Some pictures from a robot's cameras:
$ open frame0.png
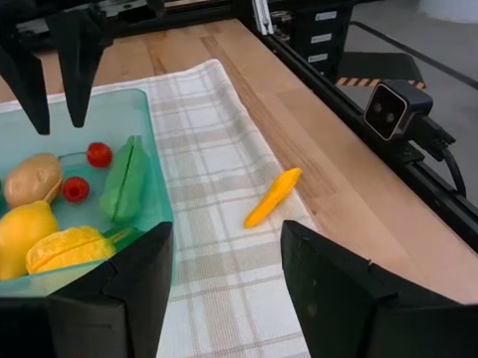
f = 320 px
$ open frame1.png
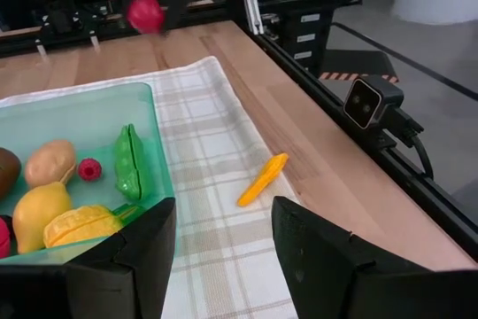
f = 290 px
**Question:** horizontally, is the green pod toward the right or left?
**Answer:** left

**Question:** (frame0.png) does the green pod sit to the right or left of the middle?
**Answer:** left

